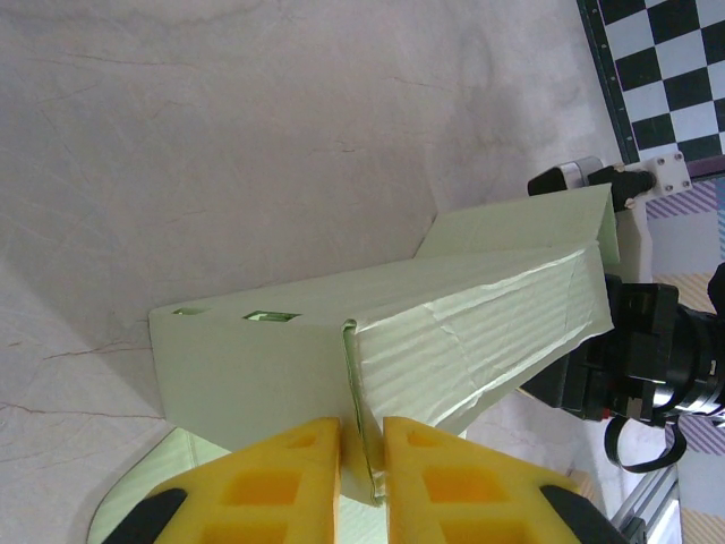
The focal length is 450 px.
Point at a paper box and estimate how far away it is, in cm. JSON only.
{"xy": [421, 339], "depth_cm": 10.6}
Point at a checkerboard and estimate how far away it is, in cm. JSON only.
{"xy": [665, 44], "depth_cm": 47.6}
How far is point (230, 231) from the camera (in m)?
0.179
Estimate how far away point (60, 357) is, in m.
0.136
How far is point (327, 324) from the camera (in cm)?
9.5
